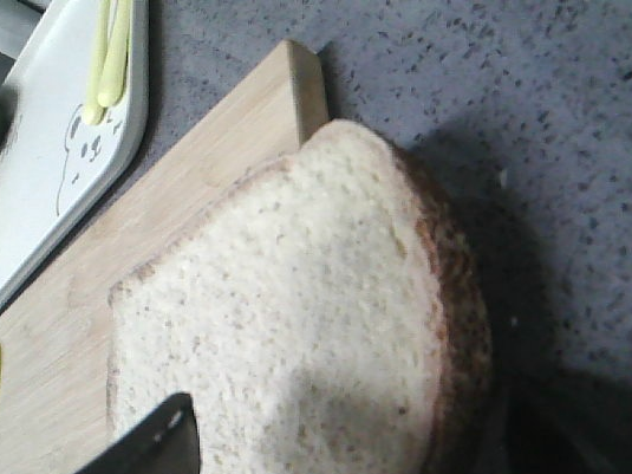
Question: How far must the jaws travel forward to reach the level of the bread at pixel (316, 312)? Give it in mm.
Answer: 26

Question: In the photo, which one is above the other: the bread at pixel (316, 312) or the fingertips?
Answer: the bread at pixel (316, 312)

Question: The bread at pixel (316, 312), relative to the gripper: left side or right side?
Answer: left

